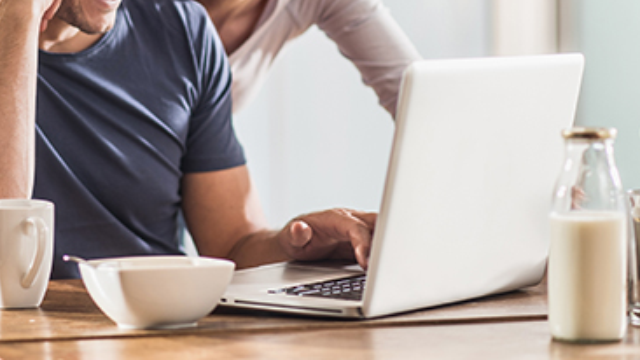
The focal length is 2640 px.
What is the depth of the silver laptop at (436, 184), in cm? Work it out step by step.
Endpoints: (235, 272), (544, 270)
Real size ≈ 31.1 cm
Apparent size = √((544 - 235)² + (272 - 270)²) = 309 px
Distance = focal length · real size / apparent size = 2640 · 31.1 / 309 = 265.7 cm
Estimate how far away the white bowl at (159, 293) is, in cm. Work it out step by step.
Endpoints: (79, 271), (235, 270)
Real size ≈ 15.1 cm
Apparent size = √((235 - 79)² + (271 - 270)²) = 156 px
Distance = focal length · real size / apparent size = 2640 · 15.1 / 156 = 255.5 cm
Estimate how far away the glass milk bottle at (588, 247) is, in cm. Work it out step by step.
Endpoints: (588, 127), (586, 342)
Real size ≈ 20.5 cm
Apparent size = √((588 - 586)² + (342 - 127)²) = 215 px
Distance = focal length · real size / apparent size = 2640 · 20.5 / 215 = 251.7 cm
